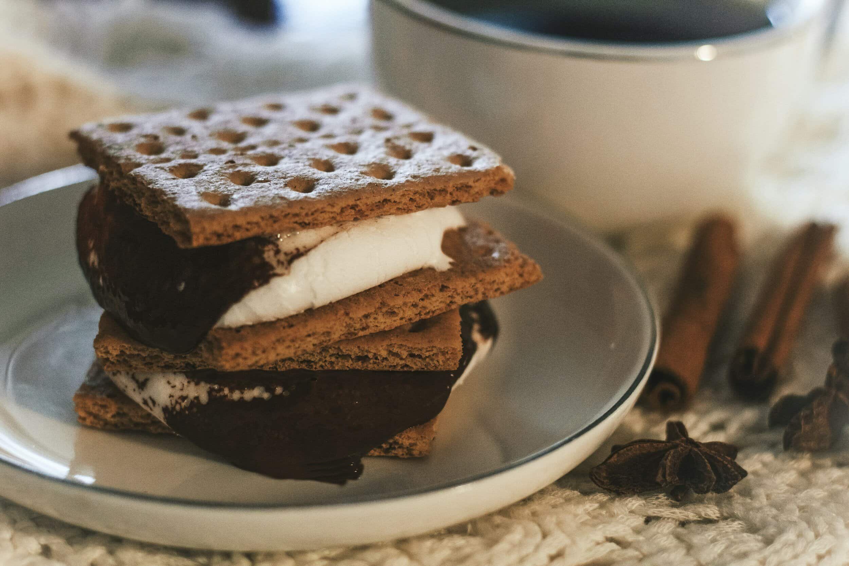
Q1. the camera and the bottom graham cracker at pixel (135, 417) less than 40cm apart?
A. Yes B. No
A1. A

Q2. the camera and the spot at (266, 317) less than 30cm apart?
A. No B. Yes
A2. B

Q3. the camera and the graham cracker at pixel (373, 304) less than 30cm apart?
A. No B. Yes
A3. B

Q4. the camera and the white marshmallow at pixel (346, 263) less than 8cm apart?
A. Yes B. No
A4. B

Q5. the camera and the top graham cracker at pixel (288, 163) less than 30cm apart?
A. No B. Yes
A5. B

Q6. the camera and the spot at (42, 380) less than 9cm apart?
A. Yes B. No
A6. B

